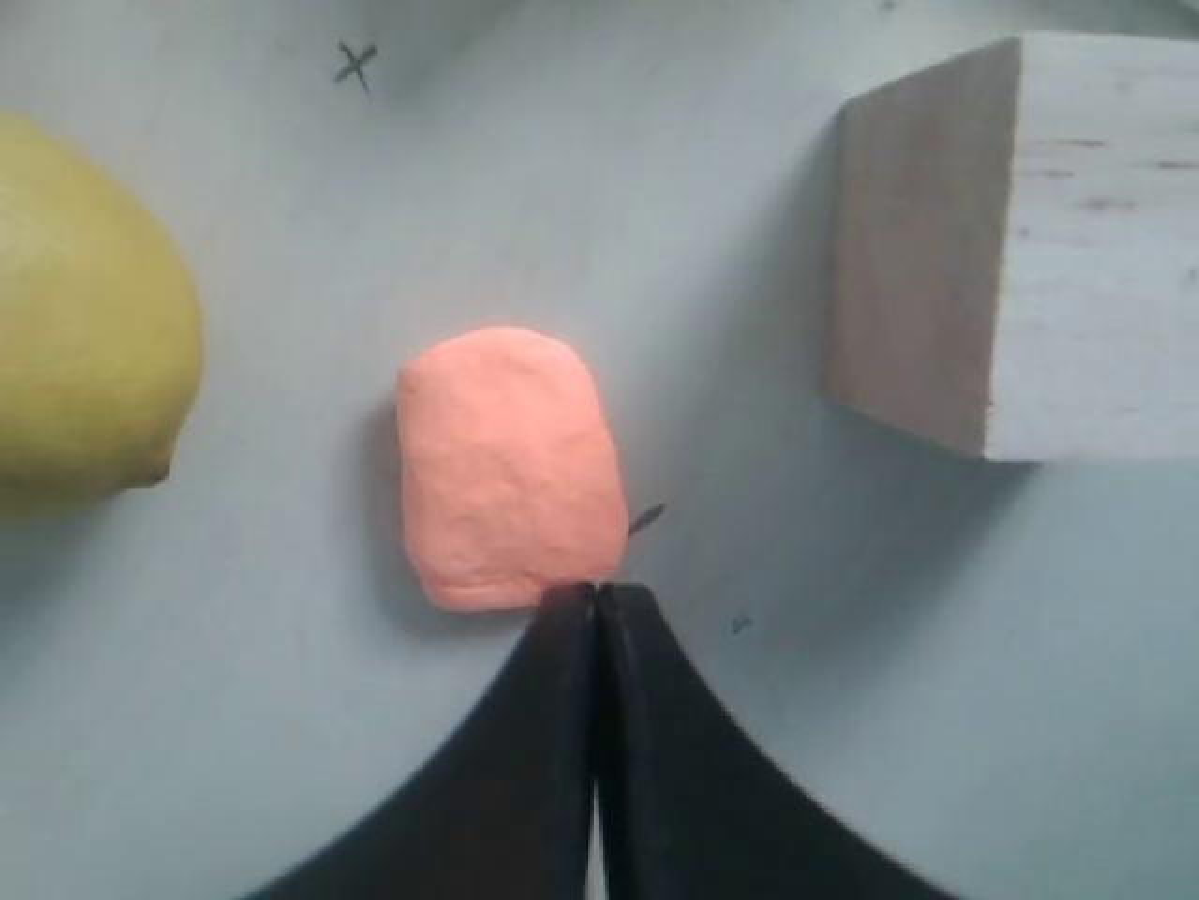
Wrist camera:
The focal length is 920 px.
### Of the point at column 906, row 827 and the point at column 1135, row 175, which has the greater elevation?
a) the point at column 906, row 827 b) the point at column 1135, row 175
b) the point at column 1135, row 175

